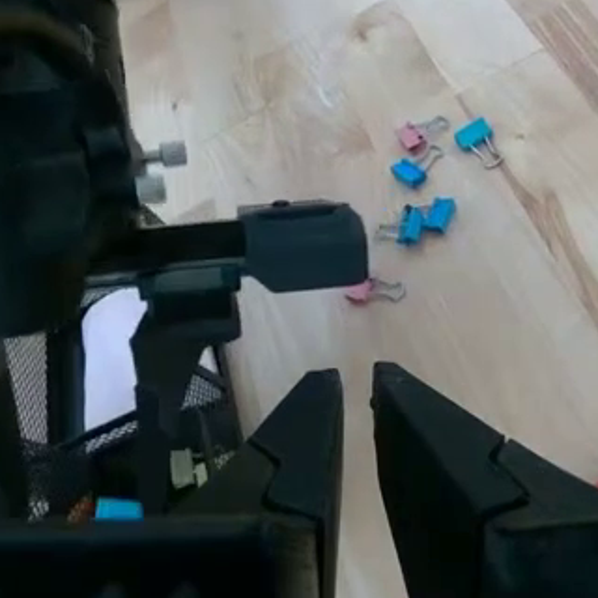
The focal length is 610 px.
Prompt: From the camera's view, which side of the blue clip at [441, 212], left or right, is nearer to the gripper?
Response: left

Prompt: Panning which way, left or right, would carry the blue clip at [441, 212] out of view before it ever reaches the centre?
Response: left

